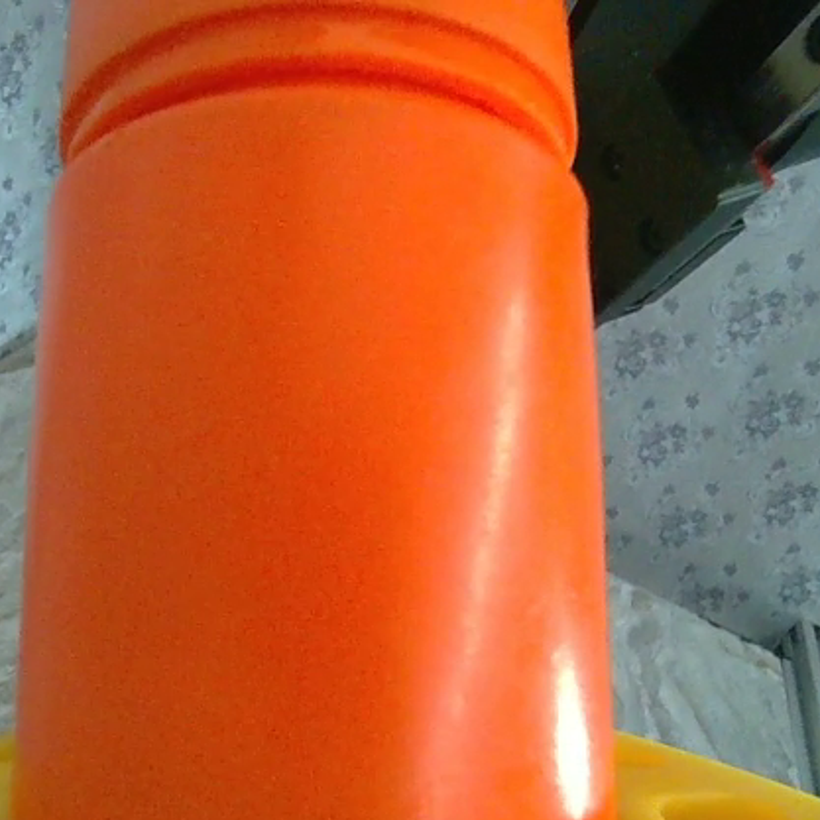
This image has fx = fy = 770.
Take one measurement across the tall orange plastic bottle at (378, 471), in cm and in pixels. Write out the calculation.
True span ≈ 4.5 cm
Endpoints: (32, 471), (598, 471)
Apparent span = 598 - 32 = 566 px
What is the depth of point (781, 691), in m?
0.618
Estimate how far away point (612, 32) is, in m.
0.125
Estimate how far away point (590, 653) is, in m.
0.060
